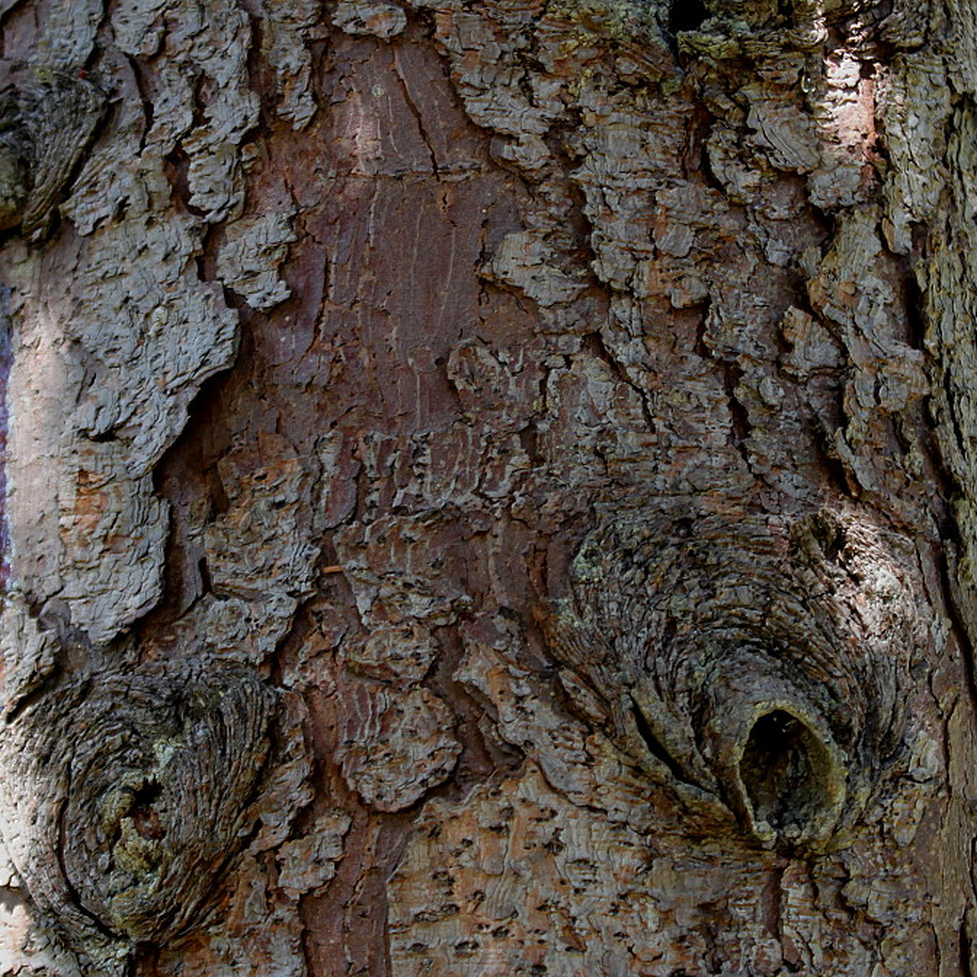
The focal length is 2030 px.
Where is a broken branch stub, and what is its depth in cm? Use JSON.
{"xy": [133, 797], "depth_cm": 65.4}
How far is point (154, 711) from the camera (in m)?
0.662
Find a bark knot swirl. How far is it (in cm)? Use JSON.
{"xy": [748, 666], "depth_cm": 65.7}
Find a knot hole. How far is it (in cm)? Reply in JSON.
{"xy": [790, 780], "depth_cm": 66.5}
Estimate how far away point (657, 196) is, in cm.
70.8
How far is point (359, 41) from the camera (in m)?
0.716
